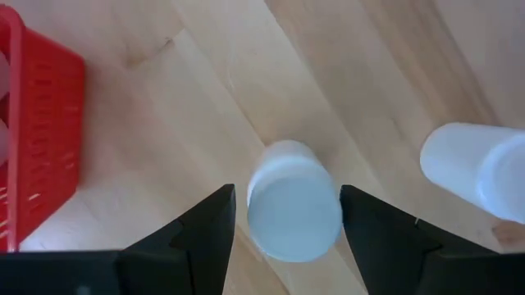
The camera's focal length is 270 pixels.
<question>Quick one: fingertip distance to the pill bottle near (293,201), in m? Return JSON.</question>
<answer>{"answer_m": 0.012}</answer>
